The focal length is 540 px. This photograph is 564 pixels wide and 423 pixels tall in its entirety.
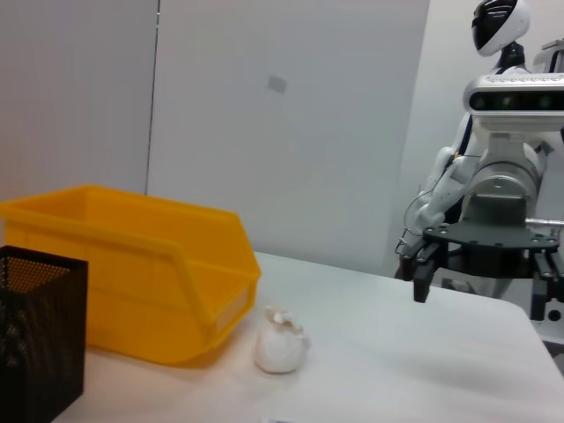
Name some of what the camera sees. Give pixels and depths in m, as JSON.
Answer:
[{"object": "paper ball", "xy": [280, 342], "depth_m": 0.497}, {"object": "pen holder", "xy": [40, 335], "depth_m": 0.356}, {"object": "trash can", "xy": [133, 274], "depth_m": 0.452}]

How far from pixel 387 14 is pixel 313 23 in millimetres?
106

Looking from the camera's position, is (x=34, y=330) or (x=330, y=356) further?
(x=330, y=356)

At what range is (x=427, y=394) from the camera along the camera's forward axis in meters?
0.50

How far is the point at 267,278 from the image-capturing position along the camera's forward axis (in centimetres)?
73.5

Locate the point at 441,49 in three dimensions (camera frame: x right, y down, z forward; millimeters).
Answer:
(740, -737, 2431)

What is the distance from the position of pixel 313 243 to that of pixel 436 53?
6.172 feet

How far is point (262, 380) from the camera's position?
0.48 metres

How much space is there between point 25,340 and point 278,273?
17.37 inches

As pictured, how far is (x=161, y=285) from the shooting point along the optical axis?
1.459ft

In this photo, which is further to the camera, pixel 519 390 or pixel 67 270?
pixel 519 390

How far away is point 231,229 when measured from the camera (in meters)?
0.56

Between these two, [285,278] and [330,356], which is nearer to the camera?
[330,356]

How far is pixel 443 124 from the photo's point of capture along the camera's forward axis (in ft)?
8.18

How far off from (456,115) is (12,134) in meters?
2.23

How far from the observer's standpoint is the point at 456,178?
6.065 feet

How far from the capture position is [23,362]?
349 millimetres

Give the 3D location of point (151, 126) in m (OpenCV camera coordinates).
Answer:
(-0.199, -0.139, 0.859)
